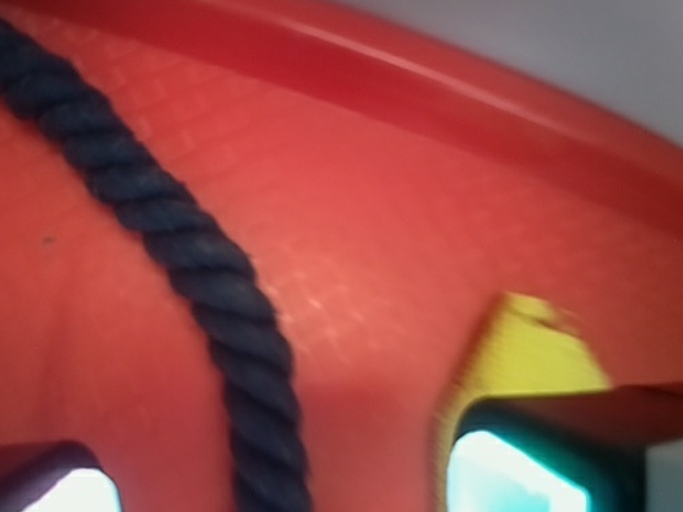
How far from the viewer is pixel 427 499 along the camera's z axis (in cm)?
12.1

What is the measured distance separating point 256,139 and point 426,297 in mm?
64

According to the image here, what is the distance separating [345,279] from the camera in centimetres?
12.4

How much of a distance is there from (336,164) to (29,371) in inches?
3.86

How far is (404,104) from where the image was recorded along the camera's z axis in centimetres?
13.2

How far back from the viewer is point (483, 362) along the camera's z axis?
4.95 inches

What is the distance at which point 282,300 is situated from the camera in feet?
0.392

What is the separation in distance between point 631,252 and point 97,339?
161mm

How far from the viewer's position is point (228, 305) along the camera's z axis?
10.8 cm

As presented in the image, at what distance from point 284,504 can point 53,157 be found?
0.351ft

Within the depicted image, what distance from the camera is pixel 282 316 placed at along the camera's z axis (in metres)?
0.119

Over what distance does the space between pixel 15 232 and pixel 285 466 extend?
92 millimetres

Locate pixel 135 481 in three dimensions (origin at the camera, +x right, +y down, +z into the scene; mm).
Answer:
(-52, 57, 104)

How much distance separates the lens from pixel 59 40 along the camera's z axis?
11.5 centimetres

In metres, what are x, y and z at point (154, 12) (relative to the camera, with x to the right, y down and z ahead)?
(-0.050, -0.067, 0.118)

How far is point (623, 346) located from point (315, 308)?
98mm

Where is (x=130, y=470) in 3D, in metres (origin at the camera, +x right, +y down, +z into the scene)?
(-0.053, 0.054, 0.104)

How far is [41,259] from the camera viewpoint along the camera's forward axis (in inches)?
4.20
